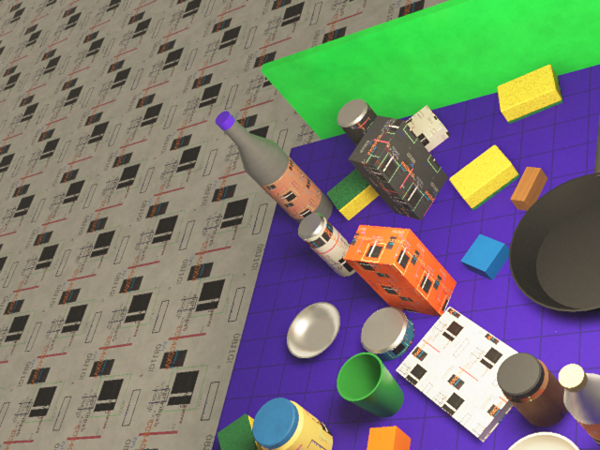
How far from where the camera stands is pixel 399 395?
139.9 cm

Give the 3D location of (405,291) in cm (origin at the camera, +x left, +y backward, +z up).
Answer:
(-16.5, -142.9, -10.3)

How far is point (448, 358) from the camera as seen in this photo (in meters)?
1.38

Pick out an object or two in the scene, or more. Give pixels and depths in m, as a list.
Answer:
- block (529, 187): 1.467 m
- bowl (313, 330): 1.598 m
- sponge (484, 177): 1.525 m

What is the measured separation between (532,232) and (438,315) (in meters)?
0.20

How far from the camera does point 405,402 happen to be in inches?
55.34

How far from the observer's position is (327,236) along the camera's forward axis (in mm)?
1555

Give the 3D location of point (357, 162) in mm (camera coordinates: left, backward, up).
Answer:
(-97, -1535, 105)

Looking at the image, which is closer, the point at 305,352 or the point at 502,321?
the point at 502,321

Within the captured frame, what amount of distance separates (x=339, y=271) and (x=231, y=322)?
121.2cm

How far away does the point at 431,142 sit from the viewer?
5.512 feet

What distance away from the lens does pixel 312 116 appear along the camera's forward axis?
6.598ft

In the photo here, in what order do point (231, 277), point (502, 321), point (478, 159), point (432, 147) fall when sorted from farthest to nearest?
point (231, 277)
point (432, 147)
point (478, 159)
point (502, 321)

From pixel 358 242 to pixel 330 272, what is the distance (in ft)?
0.80

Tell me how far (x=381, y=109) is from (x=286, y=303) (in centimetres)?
51.0

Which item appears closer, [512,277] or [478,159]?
[512,277]

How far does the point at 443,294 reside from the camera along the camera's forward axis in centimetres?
145.7

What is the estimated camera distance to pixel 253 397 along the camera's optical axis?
62.76 inches
